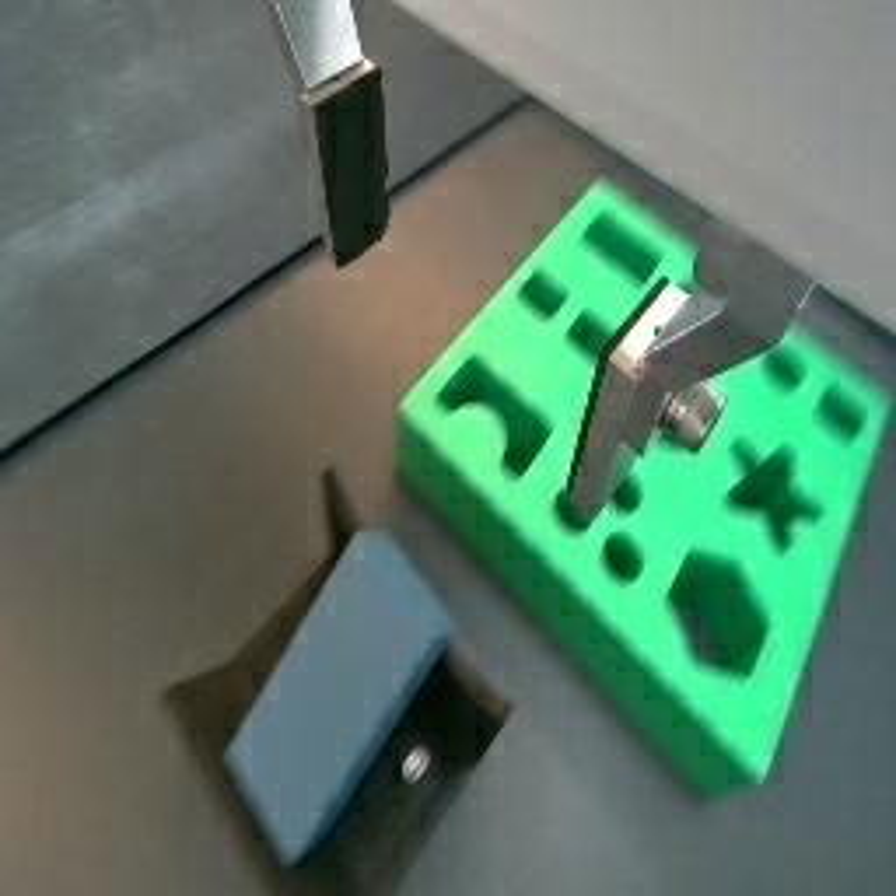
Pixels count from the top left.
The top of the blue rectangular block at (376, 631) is 4 inches above the table.
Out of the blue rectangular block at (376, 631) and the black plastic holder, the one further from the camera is the black plastic holder.
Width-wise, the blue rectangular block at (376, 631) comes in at 2 inches.
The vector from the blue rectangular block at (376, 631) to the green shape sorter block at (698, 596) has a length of 8 inches.
